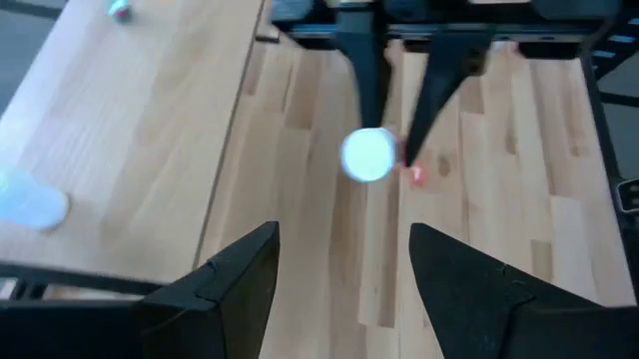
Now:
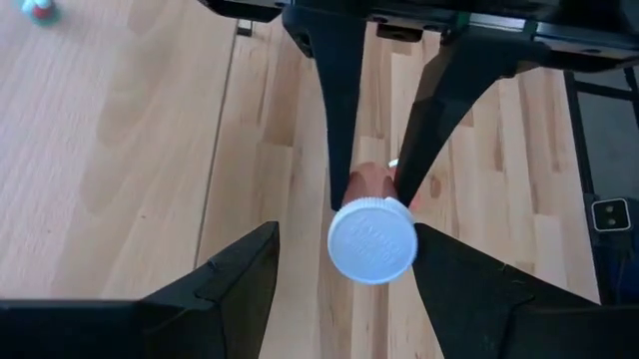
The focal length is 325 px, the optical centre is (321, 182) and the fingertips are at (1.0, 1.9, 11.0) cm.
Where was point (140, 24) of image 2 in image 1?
[187, 20]
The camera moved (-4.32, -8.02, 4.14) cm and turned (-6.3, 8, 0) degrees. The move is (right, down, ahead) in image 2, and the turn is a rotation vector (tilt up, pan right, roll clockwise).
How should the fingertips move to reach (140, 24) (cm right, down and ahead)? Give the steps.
Same point in image 1: (187, 20)
Lens distortion: small
Corrected for the turn = (187, 20) rotated by (6.3, -8, 0) degrees = (119, -42)
Parallax in y = -42 - 24 = -66 px
Pixels from centre = -42 - 182 = -224 px
Depth = (focal length * move down - pixels from centre * move ahead) / parallax = (325 * (-8.02) - (-224) * 4.14) / (-66) = (-2606.5 - (-927.36)) / (-66) = -1679.14 / (-66) = 25.4 cm
Right of the camera ≈ -14.3 cm
Down from the camera ≈ -12.6 cm
Offset = (right, down, depth) - fingertips = (-14.3, -12.6, 25.4) - (1.0, 1.9, 11.0) = (-15.3, -14.5, 14.4) cm
Between the fingers? no
